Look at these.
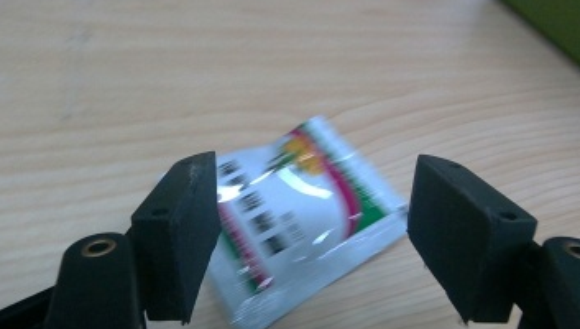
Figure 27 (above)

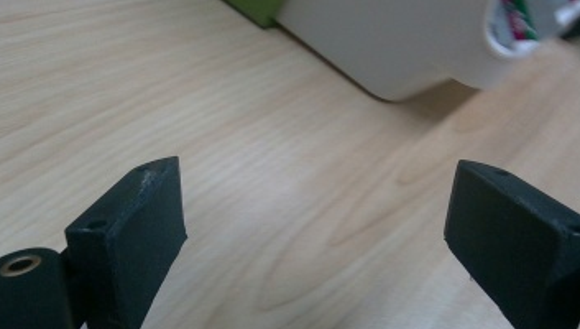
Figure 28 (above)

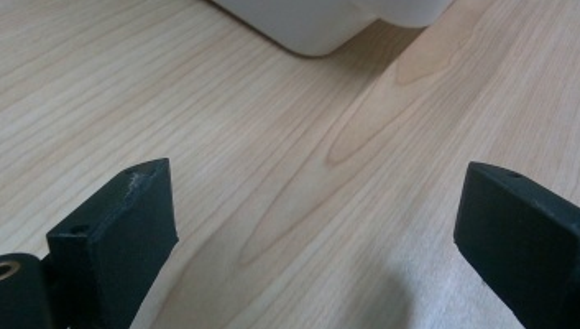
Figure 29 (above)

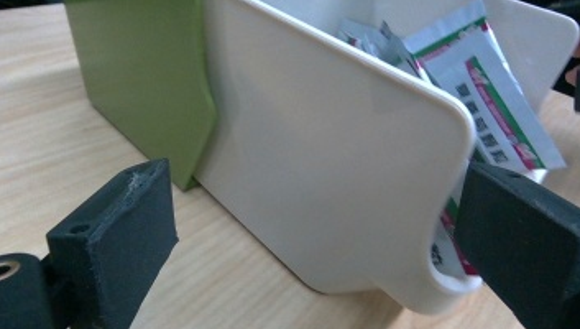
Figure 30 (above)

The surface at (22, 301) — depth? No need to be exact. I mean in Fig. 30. Approximately 2 inches.
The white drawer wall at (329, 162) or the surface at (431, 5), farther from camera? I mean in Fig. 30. The surface at (431, 5).
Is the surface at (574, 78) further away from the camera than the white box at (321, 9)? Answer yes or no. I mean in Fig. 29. Yes.
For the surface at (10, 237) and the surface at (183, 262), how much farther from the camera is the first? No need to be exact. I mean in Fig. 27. Approximately 2 inches.
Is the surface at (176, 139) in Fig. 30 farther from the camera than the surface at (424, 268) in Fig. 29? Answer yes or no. Yes.
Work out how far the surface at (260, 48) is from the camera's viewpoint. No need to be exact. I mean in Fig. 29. Approximately 7 inches.
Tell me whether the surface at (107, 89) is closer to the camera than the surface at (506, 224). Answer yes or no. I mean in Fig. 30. No.
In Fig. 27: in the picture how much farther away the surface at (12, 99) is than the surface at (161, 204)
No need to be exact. Approximately 4 inches.
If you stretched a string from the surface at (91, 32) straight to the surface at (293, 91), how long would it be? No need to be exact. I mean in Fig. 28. Approximately 5 inches.
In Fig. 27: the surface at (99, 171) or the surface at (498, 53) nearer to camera The surface at (99, 171).
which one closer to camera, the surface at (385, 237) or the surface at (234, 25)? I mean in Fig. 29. The surface at (385, 237).
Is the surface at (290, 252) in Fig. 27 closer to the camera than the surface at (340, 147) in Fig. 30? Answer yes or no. No.
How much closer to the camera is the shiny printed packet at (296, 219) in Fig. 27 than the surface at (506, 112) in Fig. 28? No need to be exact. 3 inches.
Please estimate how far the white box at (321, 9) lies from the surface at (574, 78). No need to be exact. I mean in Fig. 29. Approximately 5 inches.
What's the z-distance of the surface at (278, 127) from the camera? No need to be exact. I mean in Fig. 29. Approximately 6 inches.
